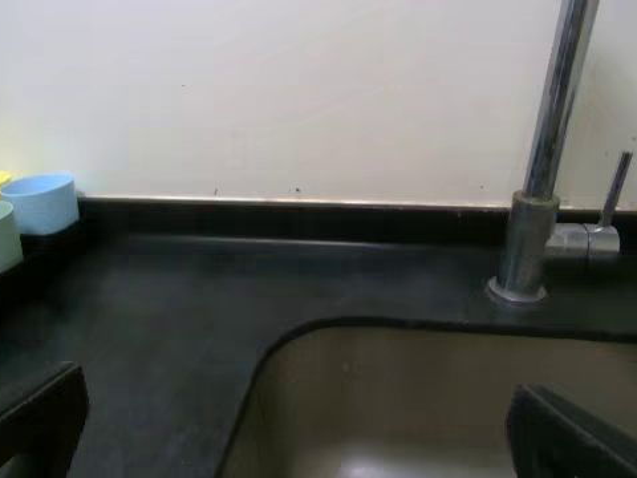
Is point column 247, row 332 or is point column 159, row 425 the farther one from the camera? Point column 247, row 332
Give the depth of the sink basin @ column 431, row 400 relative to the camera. 389 mm
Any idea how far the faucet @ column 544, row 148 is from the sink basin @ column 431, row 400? 233 mm
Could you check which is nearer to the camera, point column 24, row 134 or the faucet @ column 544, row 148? The faucet @ column 544, row 148
